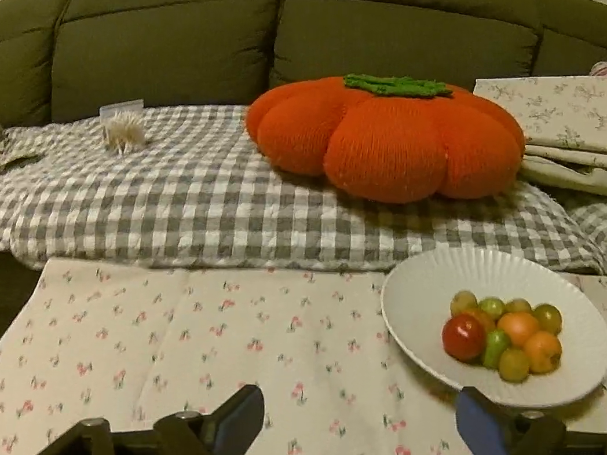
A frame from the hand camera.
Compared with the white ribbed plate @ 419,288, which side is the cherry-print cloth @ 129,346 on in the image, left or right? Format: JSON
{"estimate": "left"}

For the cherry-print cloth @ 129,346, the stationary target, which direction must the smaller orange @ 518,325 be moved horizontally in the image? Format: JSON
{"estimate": "left"}

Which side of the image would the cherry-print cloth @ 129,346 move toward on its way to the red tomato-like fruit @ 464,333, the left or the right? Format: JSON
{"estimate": "right"}

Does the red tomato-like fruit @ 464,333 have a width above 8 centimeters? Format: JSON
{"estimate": false}

